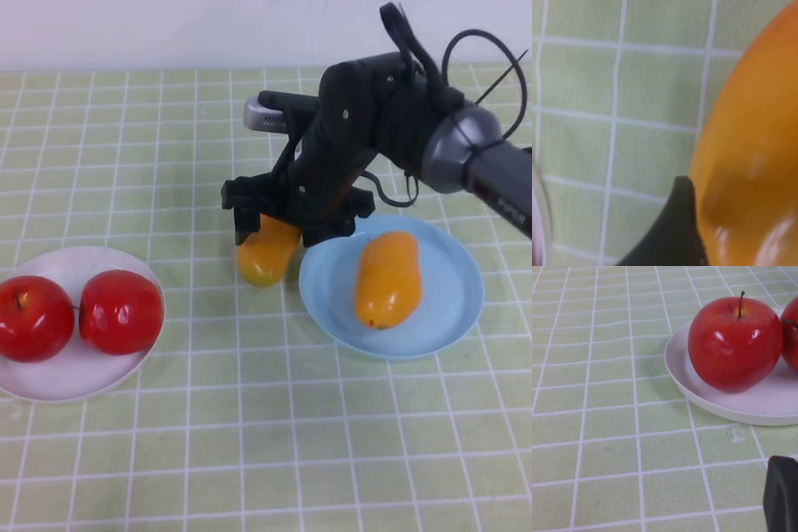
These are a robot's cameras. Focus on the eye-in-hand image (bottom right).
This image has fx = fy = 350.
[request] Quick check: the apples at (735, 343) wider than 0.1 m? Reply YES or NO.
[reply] NO
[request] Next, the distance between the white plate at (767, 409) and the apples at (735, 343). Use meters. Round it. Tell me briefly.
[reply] Going straight from the white plate at (767, 409) to the apples at (735, 343) covers 0.07 m.
